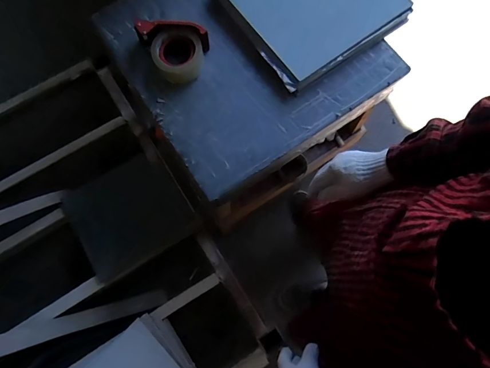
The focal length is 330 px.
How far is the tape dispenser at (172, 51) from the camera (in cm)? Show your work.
Edges: (139, 40), (209, 40)
Actual span ≈ 14.3 cm
Span in pixels = 209 − 139 = 70 px
Distance from the camera = focal length × actual span ÷ span in pixels = 330 × 14.3 ÷ 70 = 67.4 cm
